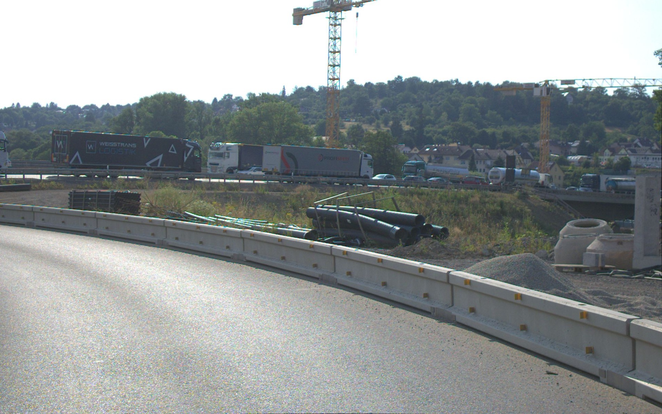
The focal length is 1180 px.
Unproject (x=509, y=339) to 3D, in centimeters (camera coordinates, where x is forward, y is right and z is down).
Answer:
(1060, 162, 122)

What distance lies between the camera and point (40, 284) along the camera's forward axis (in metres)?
16.7

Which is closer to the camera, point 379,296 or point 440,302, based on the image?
point 440,302

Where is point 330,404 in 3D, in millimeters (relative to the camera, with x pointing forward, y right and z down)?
(8044, 11, 1361)

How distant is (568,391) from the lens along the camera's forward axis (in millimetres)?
8518

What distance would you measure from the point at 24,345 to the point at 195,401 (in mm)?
3362

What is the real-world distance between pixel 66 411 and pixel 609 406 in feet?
12.0

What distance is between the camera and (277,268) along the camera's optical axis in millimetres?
18583

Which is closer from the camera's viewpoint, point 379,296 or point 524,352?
point 524,352

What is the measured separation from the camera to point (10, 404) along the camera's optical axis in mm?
8101

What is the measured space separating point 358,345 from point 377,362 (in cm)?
121

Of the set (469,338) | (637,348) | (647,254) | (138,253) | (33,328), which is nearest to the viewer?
(637,348)

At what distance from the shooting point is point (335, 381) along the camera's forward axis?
8.92 meters

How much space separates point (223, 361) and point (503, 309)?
2777 millimetres

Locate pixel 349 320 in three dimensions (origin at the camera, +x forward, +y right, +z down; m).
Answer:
(12.56, 0.22, 1.24)

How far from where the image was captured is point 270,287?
619 inches

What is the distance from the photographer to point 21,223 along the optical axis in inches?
1241

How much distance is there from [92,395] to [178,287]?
7.48 metres

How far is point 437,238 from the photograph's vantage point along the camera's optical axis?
29.8m

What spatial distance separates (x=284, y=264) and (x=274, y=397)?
9.94 meters

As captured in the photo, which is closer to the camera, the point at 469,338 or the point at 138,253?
the point at 469,338

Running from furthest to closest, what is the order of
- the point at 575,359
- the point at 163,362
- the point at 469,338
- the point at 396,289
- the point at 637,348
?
the point at 396,289
the point at 469,338
the point at 163,362
the point at 575,359
the point at 637,348

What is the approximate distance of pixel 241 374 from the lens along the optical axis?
9.25 m
